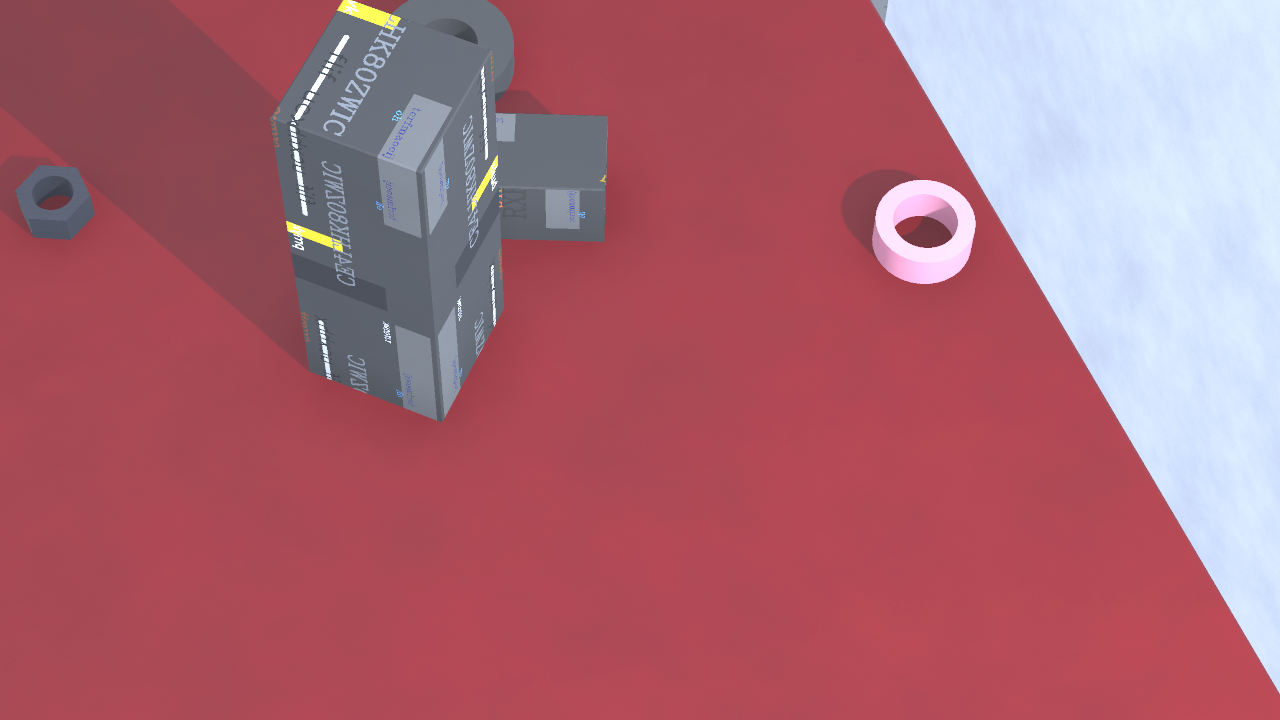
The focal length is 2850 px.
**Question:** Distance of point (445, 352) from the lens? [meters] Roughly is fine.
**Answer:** 1.3 meters

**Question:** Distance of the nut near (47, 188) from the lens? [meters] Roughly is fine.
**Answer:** 1.4 meters

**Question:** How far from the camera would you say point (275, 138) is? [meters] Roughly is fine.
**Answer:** 1.2 meters

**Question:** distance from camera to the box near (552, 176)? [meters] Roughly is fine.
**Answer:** 1.4 meters

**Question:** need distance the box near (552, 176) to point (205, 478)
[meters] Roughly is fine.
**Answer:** 0.2 meters

